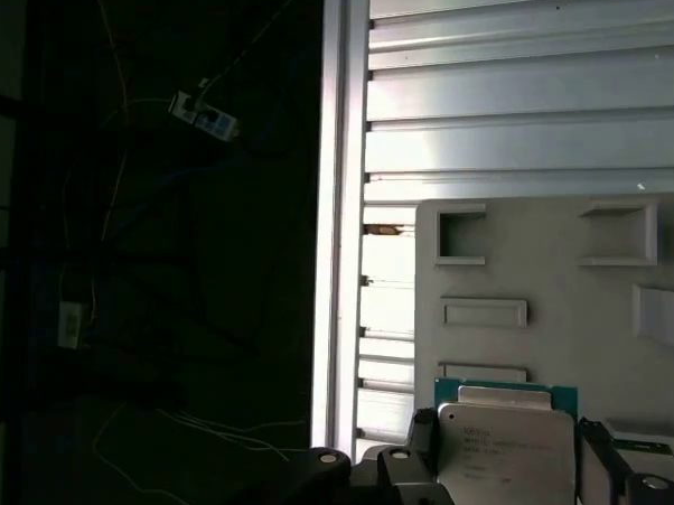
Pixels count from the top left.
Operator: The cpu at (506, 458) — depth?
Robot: Around 15 cm
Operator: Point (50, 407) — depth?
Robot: Around 139 cm
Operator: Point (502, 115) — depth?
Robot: Around 32 cm
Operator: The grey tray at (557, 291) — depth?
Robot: Around 30 cm
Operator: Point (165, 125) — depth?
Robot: Around 127 cm
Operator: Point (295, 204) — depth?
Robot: Around 117 cm
